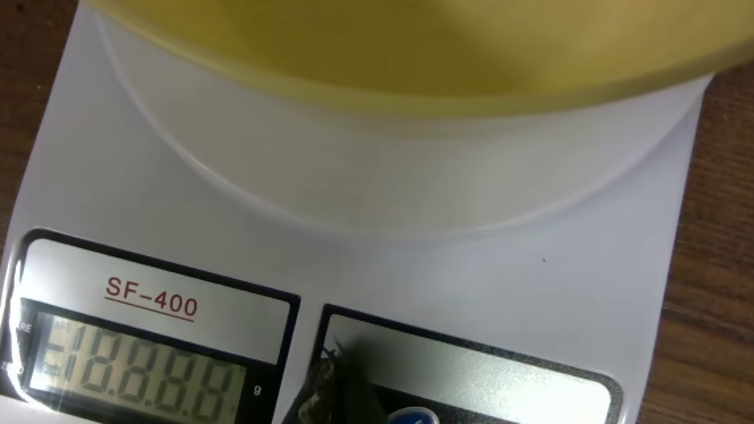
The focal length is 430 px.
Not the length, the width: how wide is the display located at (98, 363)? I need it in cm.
1.7cm
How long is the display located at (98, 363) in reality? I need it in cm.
5.0cm
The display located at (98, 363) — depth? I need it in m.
0.102m
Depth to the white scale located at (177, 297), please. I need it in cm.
10.0cm
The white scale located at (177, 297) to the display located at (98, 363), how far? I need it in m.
0.026m
